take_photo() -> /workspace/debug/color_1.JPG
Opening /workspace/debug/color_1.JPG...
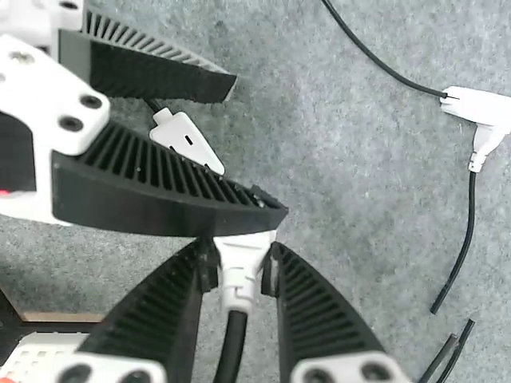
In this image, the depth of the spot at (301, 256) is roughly 28.4 cm.
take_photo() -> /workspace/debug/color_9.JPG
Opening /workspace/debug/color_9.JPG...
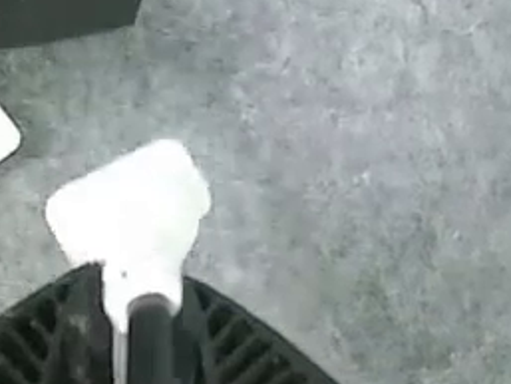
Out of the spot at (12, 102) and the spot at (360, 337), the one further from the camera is the spot at (360, 337).
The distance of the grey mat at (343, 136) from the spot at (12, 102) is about 10.7 cm.
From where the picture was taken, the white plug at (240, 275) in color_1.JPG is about 11.6 cm away.
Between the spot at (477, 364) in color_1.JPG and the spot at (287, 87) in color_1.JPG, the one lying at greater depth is the spot at (477, 364) in color_1.JPG.
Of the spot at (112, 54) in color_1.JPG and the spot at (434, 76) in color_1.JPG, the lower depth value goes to the spot at (112, 54) in color_1.JPG.
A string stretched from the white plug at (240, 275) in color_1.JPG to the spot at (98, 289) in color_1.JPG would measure 18.8 cm.
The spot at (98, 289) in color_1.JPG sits 26.1 cm from the camera.
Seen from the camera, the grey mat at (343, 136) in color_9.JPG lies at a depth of 29.6 cm.
